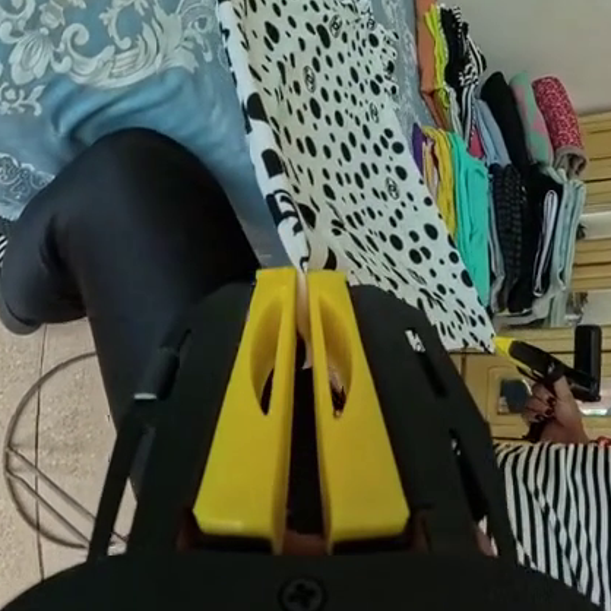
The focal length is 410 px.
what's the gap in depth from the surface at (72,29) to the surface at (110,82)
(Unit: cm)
4.2
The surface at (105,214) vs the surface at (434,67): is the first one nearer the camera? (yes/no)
Yes.
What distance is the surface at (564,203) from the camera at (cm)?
121.0
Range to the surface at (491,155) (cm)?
149.0
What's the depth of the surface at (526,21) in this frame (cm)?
126.2
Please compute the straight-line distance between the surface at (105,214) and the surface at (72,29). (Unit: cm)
15.7
